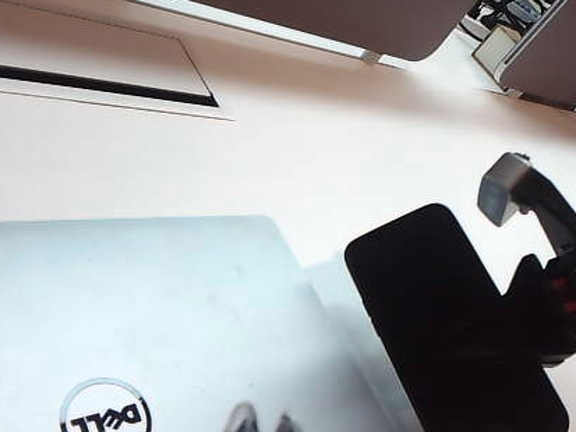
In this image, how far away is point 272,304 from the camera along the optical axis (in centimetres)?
39.0

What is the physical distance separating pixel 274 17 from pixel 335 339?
1.311 ft

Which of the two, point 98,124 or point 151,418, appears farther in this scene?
point 98,124

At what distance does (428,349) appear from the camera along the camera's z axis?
378 millimetres

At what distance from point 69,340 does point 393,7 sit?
1.879ft

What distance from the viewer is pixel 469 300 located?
0.382 metres

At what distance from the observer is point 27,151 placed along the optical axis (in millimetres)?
399

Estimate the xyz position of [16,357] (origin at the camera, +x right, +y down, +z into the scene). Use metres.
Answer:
(-0.116, 0.061, 0.285)

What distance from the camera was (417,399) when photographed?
1.205 ft

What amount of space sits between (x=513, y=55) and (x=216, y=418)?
852mm

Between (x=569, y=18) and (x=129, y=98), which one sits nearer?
(x=129, y=98)

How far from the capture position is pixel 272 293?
397mm

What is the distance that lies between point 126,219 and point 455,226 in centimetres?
20.2

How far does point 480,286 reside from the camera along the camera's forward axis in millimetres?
384

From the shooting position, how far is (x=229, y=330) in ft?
1.175

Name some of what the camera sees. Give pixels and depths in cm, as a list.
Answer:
- phone (455,339): 37.7 cm

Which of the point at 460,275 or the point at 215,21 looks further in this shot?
the point at 215,21

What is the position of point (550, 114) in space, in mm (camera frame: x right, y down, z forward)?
(491, -189, 1153)
